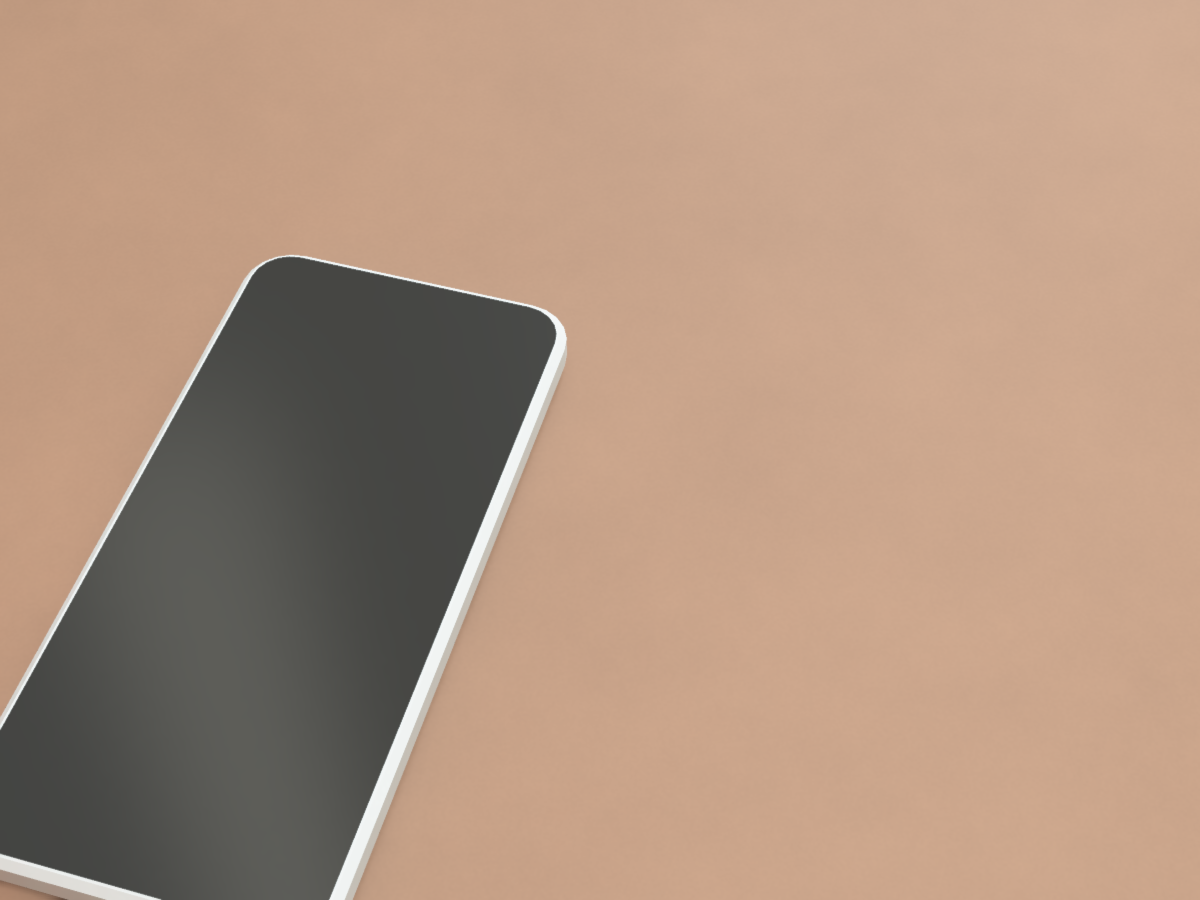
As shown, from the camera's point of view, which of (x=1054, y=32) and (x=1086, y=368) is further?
(x=1054, y=32)

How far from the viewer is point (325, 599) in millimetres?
352

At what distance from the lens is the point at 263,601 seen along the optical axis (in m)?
0.352

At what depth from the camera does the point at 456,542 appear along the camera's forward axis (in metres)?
0.360

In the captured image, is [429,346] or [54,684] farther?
[429,346]

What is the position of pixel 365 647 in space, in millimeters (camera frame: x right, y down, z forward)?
(-43, 36, 346)

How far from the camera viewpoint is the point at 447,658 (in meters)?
0.351

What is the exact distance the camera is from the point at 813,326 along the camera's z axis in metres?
0.406

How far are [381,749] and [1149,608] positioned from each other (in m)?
0.149

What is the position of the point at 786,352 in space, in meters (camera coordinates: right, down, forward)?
(0.040, -0.021, 0.401)

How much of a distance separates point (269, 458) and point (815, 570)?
0.360ft

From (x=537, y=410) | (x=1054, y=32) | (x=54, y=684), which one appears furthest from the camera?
(x=1054, y=32)

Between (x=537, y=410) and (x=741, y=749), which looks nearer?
(x=741, y=749)

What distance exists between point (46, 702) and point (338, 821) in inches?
2.34

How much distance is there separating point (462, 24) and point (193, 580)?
0.177 m

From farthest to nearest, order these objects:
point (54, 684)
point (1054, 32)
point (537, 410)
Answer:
point (1054, 32)
point (537, 410)
point (54, 684)

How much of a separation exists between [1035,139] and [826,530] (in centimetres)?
12.7

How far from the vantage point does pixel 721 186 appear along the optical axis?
432 mm

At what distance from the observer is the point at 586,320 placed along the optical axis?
16.01 inches

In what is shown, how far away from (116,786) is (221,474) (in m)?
0.069

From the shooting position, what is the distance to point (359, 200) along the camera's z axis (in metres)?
0.429

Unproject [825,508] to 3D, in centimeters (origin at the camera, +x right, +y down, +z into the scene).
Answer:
(4.5, 1.2, 37.6)

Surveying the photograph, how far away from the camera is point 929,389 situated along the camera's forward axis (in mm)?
395
